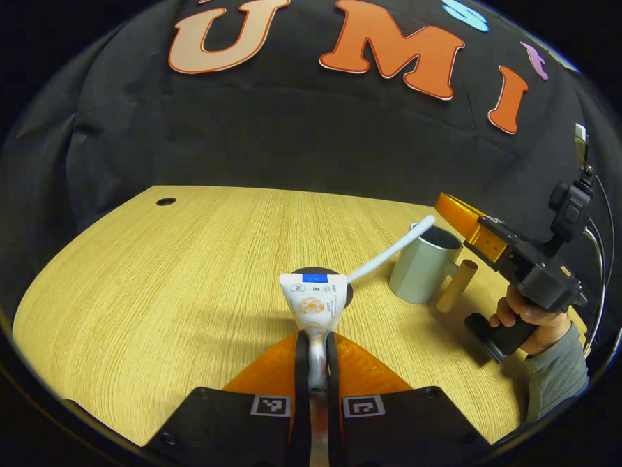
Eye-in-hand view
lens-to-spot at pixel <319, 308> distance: 12.5 cm
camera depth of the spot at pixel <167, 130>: 56.8 cm
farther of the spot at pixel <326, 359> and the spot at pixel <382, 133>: the spot at pixel <382, 133>
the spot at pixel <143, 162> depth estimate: 61.6 cm
